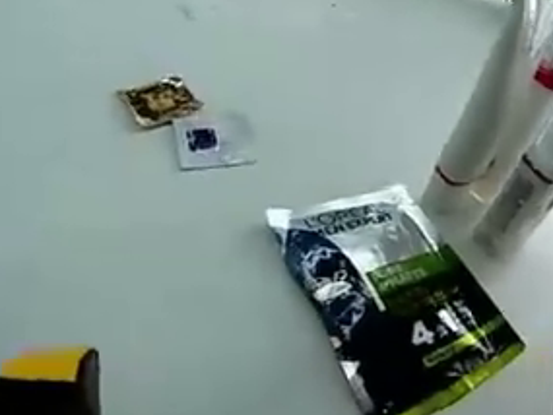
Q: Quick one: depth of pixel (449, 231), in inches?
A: about 11.4 inches
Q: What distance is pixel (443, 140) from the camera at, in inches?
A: about 14.9 inches
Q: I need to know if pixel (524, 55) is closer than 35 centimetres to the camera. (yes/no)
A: yes
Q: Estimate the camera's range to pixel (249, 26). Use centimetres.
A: about 48.9 centimetres
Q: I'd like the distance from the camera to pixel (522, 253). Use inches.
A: about 11.2 inches
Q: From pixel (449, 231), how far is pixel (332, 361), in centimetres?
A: about 14.3 centimetres
